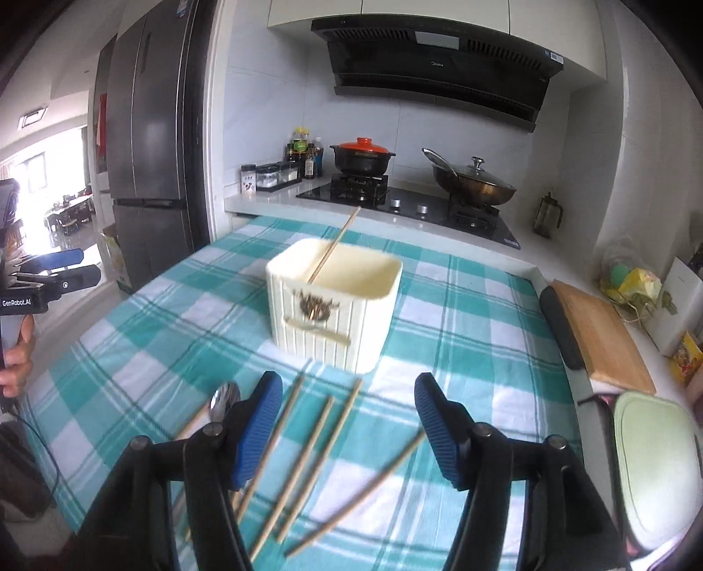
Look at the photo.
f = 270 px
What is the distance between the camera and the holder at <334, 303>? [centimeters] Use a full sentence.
The distance from the camera to the holder at <334, 303> is 30.5 centimeters.
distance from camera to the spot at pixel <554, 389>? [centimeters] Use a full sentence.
In camera coordinates, the spot at pixel <554, 389> has a depth of 33.8 centimeters.
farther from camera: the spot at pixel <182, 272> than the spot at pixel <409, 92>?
no
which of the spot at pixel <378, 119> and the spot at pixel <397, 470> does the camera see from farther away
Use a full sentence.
Seen from the camera, of the spot at pixel <378, 119> and the spot at pixel <397, 470> the further one is the spot at pixel <378, 119>.
